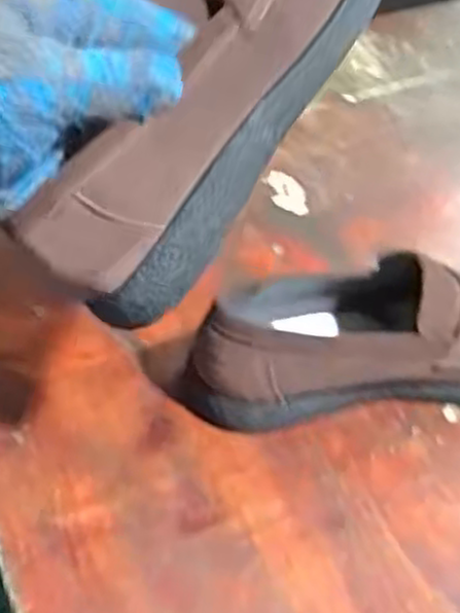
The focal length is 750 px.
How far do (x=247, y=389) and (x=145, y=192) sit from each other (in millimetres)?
157

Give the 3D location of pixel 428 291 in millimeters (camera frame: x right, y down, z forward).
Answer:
(112, -8, 443)

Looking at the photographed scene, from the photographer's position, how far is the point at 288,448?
45.3cm

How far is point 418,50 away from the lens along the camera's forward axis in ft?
2.579

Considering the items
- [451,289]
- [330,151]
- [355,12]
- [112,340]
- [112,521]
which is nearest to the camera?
[355,12]

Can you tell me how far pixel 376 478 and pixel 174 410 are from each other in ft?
0.414

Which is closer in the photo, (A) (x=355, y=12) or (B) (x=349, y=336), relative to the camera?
(A) (x=355, y=12)

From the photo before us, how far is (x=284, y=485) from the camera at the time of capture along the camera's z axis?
1.427 ft

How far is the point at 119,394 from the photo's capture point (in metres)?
0.467

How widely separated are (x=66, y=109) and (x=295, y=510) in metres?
0.253

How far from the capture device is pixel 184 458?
44.0cm

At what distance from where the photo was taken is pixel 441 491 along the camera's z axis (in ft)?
1.444

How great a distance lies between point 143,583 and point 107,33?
0.267 m

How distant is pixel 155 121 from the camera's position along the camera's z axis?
0.320m

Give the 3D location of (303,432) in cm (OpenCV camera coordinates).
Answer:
(4.3, 7.8, 46.1)

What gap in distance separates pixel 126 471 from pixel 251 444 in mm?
77

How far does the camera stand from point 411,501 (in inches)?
17.11

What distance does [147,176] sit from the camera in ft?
1.055

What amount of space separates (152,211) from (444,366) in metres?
0.215

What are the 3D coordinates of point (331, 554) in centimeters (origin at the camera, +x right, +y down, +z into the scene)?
(5.4, 13.5, 40.7)

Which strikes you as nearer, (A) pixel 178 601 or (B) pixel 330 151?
(A) pixel 178 601

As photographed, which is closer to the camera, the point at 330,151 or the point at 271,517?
the point at 271,517

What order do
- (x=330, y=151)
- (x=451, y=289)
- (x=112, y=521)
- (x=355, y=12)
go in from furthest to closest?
(x=330, y=151)
(x=451, y=289)
(x=112, y=521)
(x=355, y=12)
